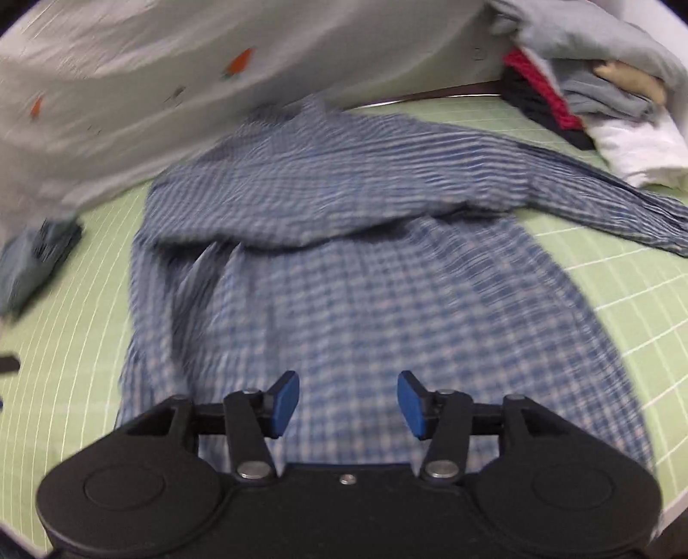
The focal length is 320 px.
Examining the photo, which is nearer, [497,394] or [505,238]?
[497,394]

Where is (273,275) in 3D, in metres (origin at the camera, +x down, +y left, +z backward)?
(-0.020, 0.069, -0.271)

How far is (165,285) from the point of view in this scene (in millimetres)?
266

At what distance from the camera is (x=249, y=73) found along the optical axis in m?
0.411

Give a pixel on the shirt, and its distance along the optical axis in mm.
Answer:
(365, 301), 241 mm

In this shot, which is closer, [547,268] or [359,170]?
[547,268]

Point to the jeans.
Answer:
(34, 262)

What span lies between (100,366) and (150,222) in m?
0.171

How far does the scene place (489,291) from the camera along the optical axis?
0.221 metres

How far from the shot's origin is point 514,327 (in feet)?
0.671

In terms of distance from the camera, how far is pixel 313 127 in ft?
1.261

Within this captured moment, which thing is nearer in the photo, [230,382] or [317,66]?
[230,382]

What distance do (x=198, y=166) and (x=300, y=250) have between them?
244 millimetres

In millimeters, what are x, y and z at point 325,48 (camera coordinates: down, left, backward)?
(-402, 43, -392)

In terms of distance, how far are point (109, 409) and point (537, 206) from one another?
0.459 m

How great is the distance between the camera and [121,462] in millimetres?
47

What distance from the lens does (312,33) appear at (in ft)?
1.204

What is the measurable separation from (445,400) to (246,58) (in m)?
0.554

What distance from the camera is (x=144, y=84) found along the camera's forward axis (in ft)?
1.228
